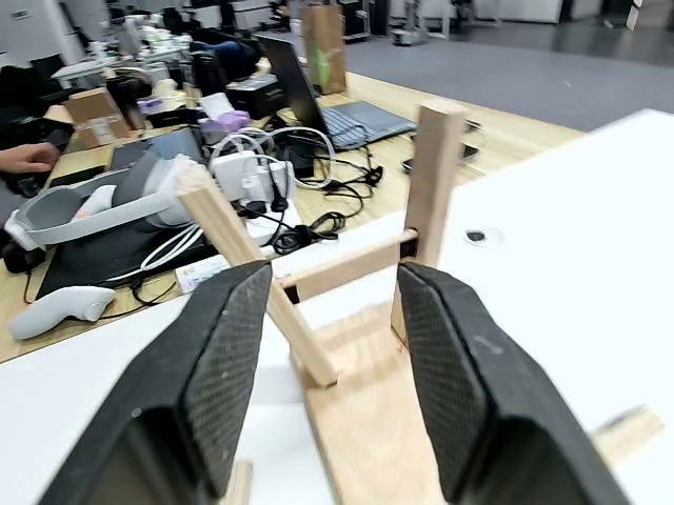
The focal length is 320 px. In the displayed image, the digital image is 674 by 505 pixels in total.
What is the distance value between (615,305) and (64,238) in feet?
2.35

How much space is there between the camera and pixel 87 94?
3.216 ft

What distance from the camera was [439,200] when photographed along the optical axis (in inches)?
9.35

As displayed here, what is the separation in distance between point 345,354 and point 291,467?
4.39 inches

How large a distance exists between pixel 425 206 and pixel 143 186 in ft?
1.40

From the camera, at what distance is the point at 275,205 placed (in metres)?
0.55

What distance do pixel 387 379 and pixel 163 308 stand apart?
307mm

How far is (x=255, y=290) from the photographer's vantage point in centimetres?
8.4

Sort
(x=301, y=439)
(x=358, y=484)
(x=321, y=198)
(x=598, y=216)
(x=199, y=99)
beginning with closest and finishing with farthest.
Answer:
1. (x=358, y=484)
2. (x=301, y=439)
3. (x=598, y=216)
4. (x=321, y=198)
5. (x=199, y=99)

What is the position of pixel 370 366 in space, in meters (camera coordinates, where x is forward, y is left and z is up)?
(0.318, -0.035, -0.106)

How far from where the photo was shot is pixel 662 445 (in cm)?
25.1

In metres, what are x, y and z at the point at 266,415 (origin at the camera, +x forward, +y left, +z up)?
(0.305, 0.065, -0.148)

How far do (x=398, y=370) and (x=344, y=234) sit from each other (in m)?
0.26

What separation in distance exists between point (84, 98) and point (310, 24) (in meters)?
0.79

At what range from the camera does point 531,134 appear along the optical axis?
73.3 cm

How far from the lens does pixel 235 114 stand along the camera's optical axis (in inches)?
37.16

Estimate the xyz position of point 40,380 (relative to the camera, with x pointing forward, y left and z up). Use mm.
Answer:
(359, 333, -136)

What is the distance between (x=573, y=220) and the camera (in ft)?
1.57

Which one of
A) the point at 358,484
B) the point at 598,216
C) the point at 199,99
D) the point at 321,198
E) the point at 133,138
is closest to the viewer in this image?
the point at 358,484

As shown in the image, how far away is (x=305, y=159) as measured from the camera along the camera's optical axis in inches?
27.97

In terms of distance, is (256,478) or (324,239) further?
(324,239)

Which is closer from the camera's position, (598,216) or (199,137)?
(598,216)
